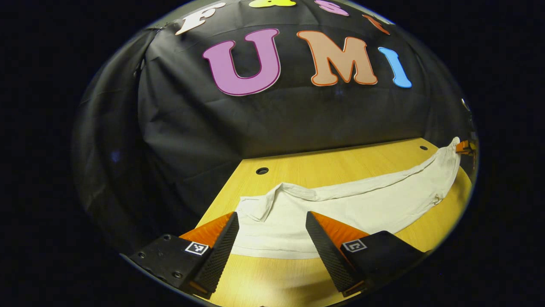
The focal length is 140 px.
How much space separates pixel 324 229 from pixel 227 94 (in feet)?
1.813

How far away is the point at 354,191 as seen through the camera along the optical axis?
0.964ft

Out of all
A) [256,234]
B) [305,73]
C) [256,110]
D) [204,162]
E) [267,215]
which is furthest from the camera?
[204,162]

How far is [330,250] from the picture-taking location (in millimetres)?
65

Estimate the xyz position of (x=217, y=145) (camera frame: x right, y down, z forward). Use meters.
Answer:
(-0.253, -0.042, 0.600)

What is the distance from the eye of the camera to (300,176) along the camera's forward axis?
0.453 metres

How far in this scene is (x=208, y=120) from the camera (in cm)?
53.0

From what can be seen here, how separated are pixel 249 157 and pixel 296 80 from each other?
1.441ft

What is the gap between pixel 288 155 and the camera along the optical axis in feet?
2.061

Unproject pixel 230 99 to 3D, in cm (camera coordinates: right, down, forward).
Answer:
(-16.6, -24.0, 48.6)

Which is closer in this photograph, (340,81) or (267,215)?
(267,215)

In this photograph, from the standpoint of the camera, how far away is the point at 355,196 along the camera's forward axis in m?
0.277

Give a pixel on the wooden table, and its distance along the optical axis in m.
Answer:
(341,164), 0.464 m

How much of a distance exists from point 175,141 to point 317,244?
0.677 metres

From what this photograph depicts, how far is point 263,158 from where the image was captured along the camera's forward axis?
0.655 m

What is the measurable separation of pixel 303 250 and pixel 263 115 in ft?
1.652

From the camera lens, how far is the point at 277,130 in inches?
21.88

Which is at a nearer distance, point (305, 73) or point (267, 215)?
point (267, 215)
